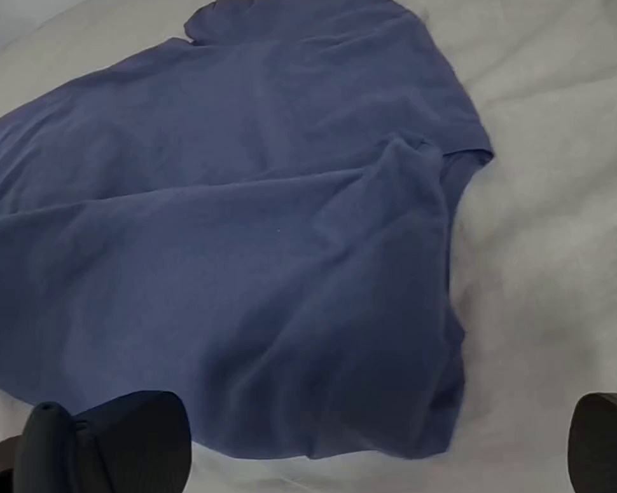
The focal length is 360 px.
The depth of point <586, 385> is 10cm.
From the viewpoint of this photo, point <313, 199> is 19cm away.
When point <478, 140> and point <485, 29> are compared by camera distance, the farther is point <485, 29>.
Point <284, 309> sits 19cm from the camera.
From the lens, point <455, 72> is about 18cm away.
